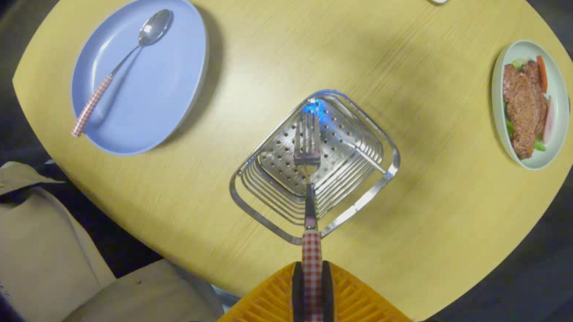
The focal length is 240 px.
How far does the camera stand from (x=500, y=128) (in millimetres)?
196

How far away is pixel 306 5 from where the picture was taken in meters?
0.205

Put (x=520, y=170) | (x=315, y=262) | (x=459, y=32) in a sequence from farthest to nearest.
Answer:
(x=520, y=170), (x=459, y=32), (x=315, y=262)

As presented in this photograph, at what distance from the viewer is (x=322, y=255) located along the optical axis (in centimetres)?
28.5

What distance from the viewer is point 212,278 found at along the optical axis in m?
0.313

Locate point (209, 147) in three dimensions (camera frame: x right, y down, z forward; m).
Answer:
(-0.085, -0.018, 0.258)

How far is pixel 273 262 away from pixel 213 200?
0.123 m

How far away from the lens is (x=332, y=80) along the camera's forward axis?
228mm

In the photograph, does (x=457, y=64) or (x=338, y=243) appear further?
(x=338, y=243)

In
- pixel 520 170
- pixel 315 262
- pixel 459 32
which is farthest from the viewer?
pixel 520 170

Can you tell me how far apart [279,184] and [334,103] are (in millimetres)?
111

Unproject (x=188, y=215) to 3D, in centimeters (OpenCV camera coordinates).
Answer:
(-12.7, 7.8, 28.5)

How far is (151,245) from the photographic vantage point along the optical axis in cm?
30.9

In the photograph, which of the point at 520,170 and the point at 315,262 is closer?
the point at 315,262

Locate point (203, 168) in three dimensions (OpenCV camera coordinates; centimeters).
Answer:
(-9.5, 0.9, 26.5)

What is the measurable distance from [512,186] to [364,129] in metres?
0.260

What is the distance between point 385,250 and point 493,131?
23.0 centimetres

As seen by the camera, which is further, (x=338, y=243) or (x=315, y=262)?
(x=338, y=243)

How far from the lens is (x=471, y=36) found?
0.188m

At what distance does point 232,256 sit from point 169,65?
28.4 centimetres

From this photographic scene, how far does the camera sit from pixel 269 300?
9.7cm

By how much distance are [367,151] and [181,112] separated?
19.6 centimetres

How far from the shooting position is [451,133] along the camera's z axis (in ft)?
0.750
